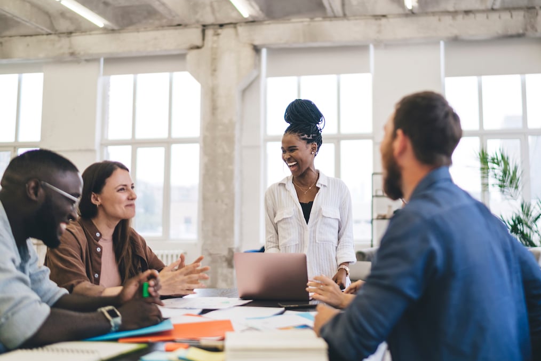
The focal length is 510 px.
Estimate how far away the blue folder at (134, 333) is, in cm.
155.4
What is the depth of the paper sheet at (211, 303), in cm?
221.5
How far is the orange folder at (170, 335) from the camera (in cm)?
160.5
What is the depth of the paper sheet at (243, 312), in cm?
194.7
